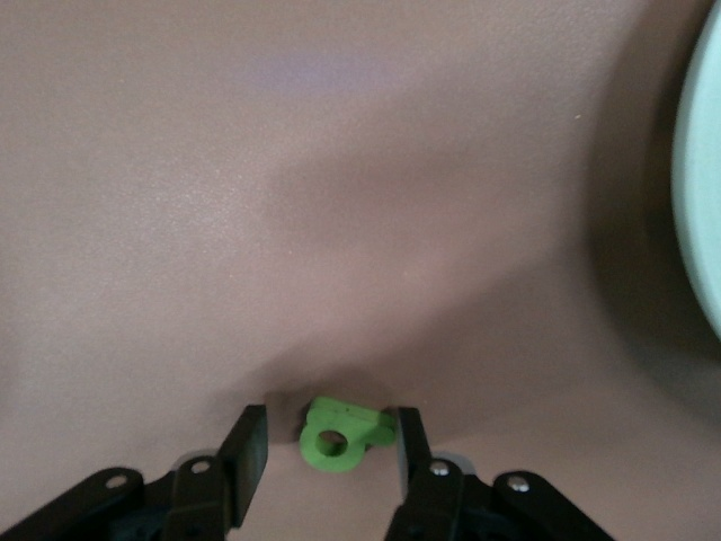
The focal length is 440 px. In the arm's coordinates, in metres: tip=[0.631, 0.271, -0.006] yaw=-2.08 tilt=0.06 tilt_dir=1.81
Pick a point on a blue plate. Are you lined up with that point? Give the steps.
Blue plate: at (696, 140)
Going straight down, the gripper lands at: (334, 431)
Error right in the picture: about 0.101 m
Error up in the picture: about 0.100 m
Picture right, in the arm's axes = (cos(yaw), sin(yaw)) = (cos(-2.08), sin(-2.08)) = (-0.487, -0.873)
Picture up, in the arm's axes = (-sin(yaw), cos(yaw)) = (0.873, -0.487)
Move = error right * picture right + error up * picture up = 0.101 * (-0.487, -0.873) + 0.100 * (0.873, -0.487) = (0.038, -0.137) m
Target = tip + move = (0.631, 0.271) + (0.038, -0.137) = (0.669, 0.134) m
Distance to move = sqrt(0.038^2 + (-0.137)^2) = 0.142 m
Lined up (within 0.02 m)? 0.142 >= 0.02, so no
